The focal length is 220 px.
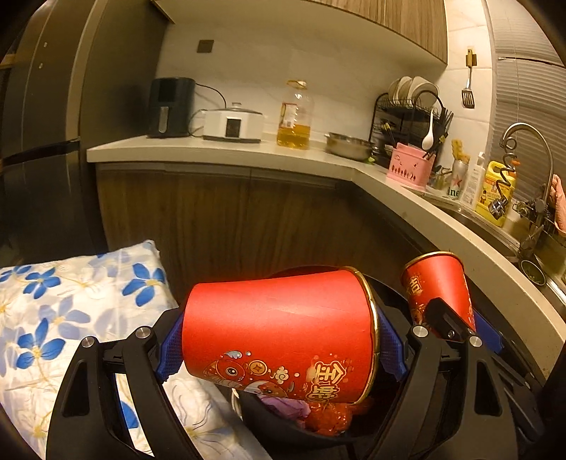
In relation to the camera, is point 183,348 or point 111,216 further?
point 111,216

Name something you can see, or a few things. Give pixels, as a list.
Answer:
- cloth-covered table (71, 301)

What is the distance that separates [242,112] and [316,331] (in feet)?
2.967

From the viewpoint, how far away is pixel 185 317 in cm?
8.5

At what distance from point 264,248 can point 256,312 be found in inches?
28.91

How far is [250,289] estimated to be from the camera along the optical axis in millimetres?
96

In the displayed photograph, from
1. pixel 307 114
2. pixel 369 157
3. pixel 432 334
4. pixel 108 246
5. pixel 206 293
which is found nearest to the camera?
pixel 432 334

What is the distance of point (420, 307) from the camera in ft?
0.457

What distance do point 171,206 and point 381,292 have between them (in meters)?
0.694

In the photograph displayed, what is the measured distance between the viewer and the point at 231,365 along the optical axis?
0.257 feet

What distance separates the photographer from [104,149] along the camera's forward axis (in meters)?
0.539

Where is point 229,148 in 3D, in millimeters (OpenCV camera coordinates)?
(-168, -268, 655)

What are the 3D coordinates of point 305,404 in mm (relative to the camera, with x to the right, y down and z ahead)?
(31, 228, 221)

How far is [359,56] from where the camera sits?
93.6 cm

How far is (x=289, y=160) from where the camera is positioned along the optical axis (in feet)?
2.184

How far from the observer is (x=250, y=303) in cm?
8.9

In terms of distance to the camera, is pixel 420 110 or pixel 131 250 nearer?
pixel 131 250

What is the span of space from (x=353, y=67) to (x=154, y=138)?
1.147m
